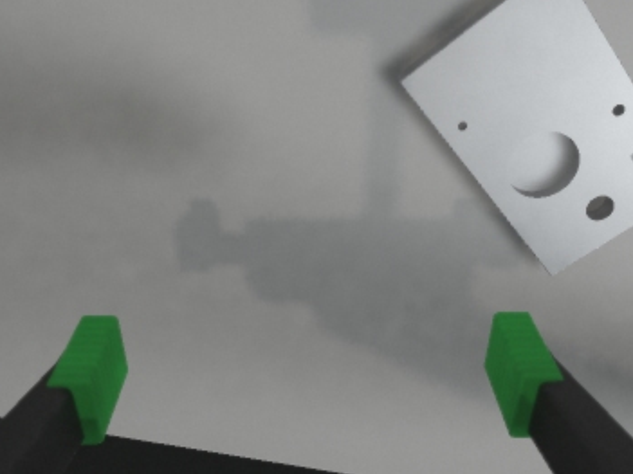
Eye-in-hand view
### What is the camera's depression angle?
about 60 deg

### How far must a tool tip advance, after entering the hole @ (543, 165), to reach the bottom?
about 0.007 meters

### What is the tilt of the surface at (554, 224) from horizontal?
about 0 deg

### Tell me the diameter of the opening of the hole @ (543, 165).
about 0.032 meters

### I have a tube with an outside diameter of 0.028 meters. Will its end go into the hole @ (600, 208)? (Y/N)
N

